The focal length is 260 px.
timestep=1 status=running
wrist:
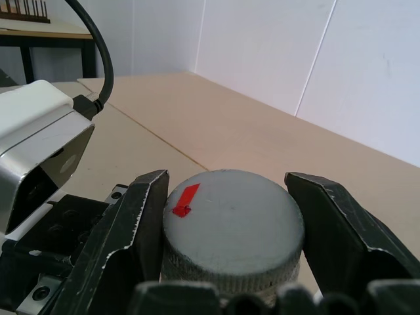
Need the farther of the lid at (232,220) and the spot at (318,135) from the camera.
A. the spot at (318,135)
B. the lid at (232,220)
A
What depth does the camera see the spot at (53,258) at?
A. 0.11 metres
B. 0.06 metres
A
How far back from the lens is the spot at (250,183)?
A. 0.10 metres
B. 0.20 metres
A
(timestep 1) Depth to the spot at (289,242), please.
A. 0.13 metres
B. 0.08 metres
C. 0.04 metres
B
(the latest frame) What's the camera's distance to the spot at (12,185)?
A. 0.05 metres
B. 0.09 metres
B
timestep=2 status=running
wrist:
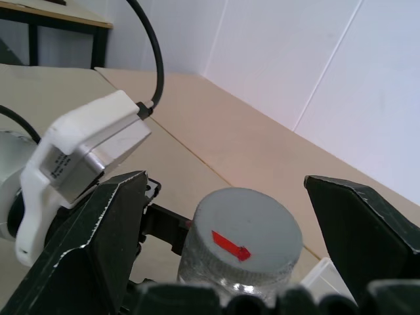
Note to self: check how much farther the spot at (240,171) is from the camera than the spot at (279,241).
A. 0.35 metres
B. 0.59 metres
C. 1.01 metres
A
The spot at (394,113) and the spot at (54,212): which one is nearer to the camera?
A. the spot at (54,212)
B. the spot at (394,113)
A
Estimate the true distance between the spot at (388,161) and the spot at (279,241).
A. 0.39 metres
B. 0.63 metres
B
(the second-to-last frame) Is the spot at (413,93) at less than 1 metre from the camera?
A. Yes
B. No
A
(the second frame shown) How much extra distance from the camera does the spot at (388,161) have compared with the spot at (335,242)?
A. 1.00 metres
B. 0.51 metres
B
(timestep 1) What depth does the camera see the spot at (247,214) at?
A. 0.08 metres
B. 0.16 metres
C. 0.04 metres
A
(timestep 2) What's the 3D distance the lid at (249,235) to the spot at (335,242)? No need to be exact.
0.03 metres
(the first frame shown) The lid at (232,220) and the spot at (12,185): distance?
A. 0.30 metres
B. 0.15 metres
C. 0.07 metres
C
